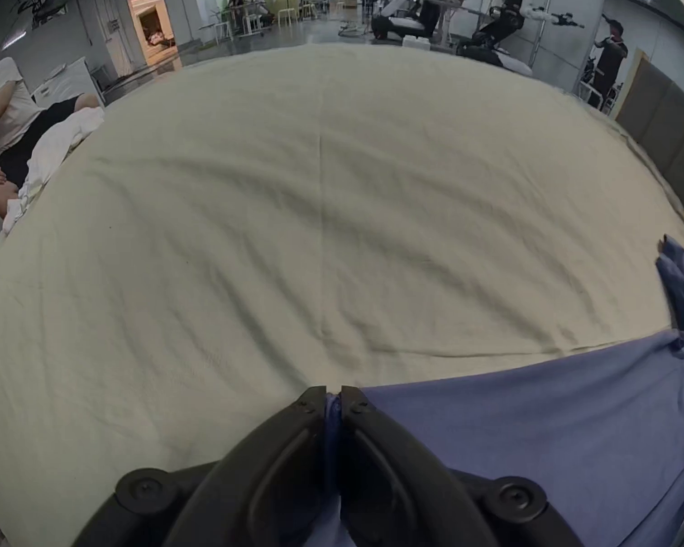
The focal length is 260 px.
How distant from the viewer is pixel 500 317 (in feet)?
0.52

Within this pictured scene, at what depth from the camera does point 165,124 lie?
0.31m

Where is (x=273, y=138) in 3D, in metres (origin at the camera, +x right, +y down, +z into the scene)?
(-0.076, -0.152, 0.257)

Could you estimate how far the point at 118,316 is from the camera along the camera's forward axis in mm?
146

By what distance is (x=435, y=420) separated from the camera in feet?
0.43

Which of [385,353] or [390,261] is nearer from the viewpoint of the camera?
[385,353]

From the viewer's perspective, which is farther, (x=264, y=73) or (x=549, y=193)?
(x=264, y=73)

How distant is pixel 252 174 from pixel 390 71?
1.243 ft

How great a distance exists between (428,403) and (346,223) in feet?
0.46

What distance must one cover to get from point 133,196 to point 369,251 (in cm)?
26.5

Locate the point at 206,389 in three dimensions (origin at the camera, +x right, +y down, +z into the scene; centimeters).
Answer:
(-8.2, 6.9, 13.0)

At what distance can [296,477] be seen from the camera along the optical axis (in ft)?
0.22

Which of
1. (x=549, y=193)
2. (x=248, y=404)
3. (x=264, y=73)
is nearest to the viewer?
(x=248, y=404)

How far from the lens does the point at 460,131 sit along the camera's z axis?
274mm

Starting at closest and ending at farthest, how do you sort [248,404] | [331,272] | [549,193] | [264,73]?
[248,404] < [331,272] < [549,193] < [264,73]

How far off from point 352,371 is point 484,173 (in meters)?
0.24

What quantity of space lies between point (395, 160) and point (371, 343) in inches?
7.05

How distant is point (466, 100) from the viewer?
334 mm

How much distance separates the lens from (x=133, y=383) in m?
0.12

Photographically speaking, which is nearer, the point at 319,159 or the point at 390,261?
the point at 390,261

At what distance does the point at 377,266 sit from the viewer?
0.578ft

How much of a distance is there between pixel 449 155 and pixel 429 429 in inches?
10.08

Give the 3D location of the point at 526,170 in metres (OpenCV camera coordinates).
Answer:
(0.222, -0.126, 0.243)
